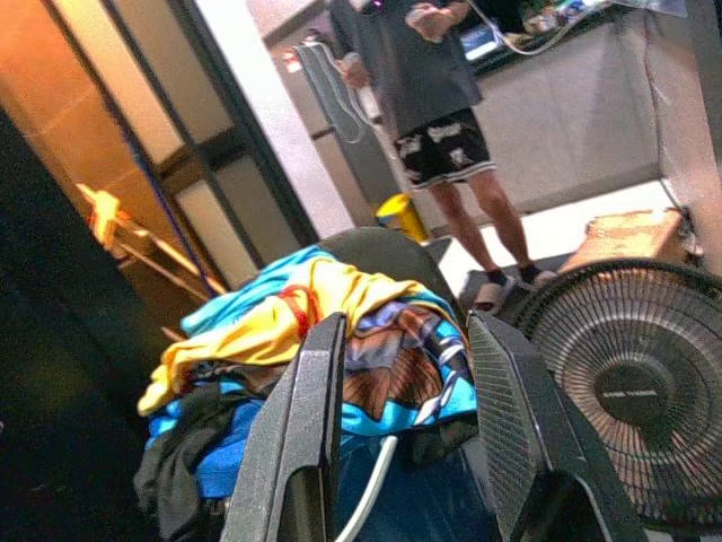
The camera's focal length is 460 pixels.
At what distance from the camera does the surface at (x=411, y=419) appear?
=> 14.6 in
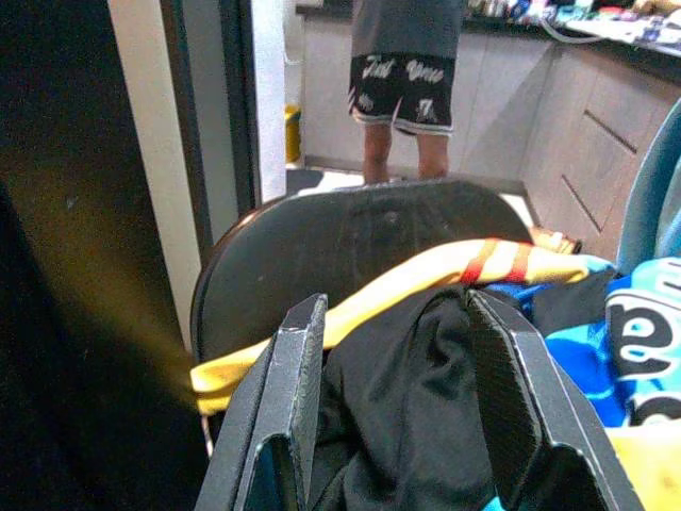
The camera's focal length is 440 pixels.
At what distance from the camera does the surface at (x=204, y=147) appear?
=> 32.0 in
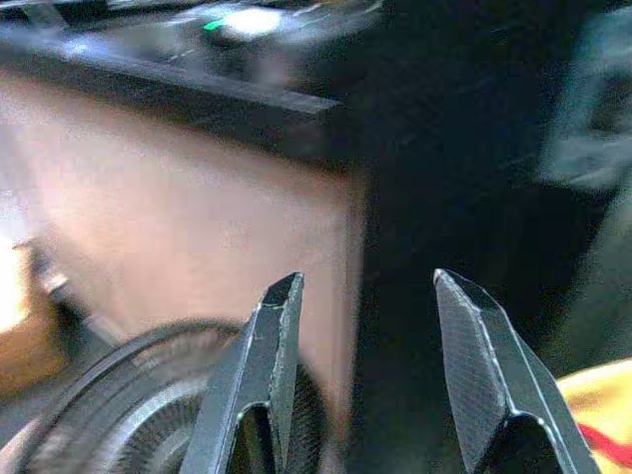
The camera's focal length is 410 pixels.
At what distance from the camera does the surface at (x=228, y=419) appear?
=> 2.6 in
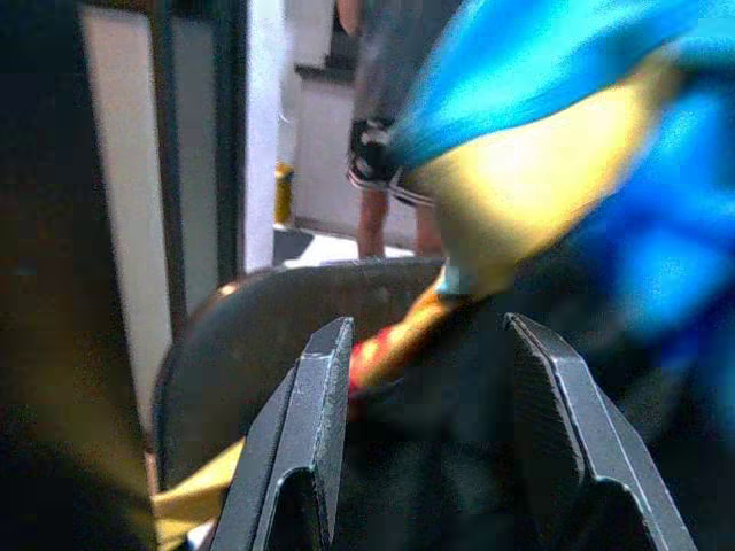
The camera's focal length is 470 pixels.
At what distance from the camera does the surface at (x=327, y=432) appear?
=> 3.0 in
